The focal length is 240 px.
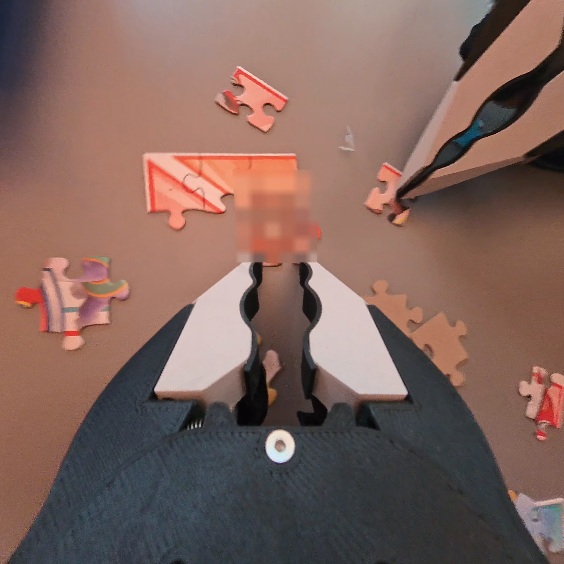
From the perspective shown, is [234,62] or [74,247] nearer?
[74,247]

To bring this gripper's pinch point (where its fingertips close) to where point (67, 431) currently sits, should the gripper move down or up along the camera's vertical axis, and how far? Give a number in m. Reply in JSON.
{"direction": "down", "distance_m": 0.094}

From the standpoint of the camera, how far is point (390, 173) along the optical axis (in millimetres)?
181

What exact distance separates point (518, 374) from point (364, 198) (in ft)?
0.60

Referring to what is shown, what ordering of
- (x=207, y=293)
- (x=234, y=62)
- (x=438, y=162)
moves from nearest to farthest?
(x=207, y=293)
(x=234, y=62)
(x=438, y=162)

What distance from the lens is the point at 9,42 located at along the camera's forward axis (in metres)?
0.14

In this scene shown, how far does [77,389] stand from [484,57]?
28.0cm

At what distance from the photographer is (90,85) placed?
0.15 m

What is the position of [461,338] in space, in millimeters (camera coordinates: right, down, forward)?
(135, 43, 178)

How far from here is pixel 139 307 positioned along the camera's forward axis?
139 millimetres

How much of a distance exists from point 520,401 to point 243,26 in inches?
13.68

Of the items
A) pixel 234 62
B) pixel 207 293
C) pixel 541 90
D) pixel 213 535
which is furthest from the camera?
pixel 234 62

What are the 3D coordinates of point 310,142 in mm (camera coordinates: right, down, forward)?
(21, -101, 171)

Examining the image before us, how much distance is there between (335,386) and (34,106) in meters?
0.22

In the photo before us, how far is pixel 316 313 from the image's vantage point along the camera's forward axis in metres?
0.10

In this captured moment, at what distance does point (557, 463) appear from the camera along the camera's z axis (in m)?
0.18

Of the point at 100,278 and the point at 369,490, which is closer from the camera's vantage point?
the point at 369,490

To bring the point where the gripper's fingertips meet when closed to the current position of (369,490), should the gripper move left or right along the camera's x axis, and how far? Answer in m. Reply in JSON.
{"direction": "right", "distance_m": 0.016}

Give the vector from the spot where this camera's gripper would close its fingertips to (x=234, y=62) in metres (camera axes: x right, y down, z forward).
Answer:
(-0.033, -0.139, 0.015)

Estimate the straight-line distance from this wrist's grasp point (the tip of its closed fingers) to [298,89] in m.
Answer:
0.13

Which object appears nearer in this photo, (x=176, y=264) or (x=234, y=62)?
(x=176, y=264)

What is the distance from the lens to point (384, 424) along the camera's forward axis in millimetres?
56

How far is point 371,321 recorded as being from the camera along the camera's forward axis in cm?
8.6

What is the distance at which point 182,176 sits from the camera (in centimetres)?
15.1

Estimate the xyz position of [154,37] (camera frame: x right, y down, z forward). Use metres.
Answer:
(-0.085, -0.163, 0.157)

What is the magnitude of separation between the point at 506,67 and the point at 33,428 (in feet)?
1.01

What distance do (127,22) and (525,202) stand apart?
1.085ft
